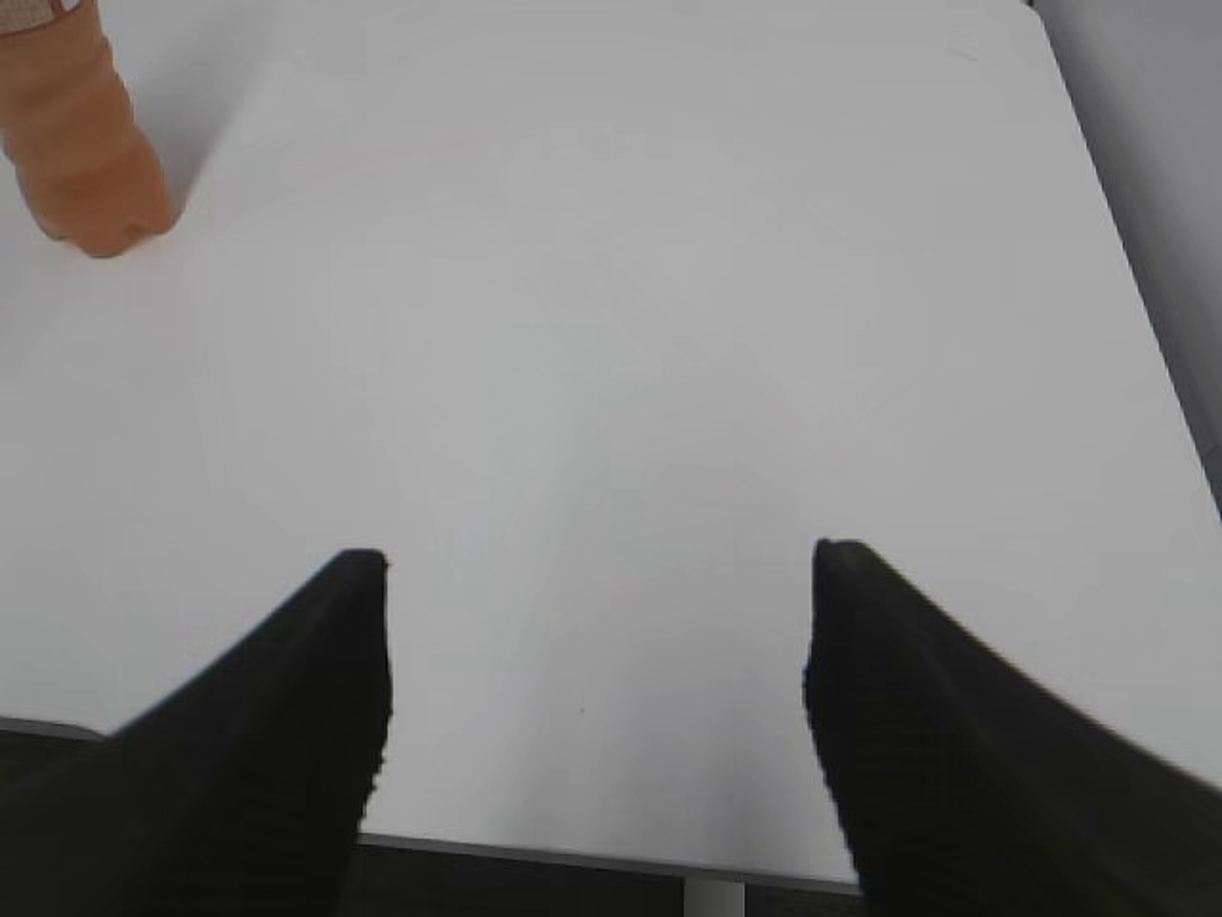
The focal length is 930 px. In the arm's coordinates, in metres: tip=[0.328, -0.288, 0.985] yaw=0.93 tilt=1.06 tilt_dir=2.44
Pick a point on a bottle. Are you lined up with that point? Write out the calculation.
Bottle: pixel (90, 176)
Where the gripper would land, going straight down: (525, 910)
Error right in the picture ~ -0.202 m
Error up in the picture ~ 0.284 m
Picture right, in the arm's axes = (cos(yaw), sin(yaw)) = (cos(0.93), sin(0.93)) = (0.598, 0.802)
Picture up, in the arm's axes = (-sin(yaw), cos(yaw)) = (-0.802, 0.598)
Move = error right * picture right + error up * picture up = -0.202 * (0.598, 0.802) + 0.284 * (-0.802, 0.598) = (-0.349, 0.008) m
New position = tip + move = (0.328, -0.288) + (-0.349, 0.008) = (-0.021, -0.280) m
Distance to move = sqrt((-0.349)**2 + 0.008**2) = 0.349 m
Lined up (within 0.02 m)? 0.349 >= 0.02, so no
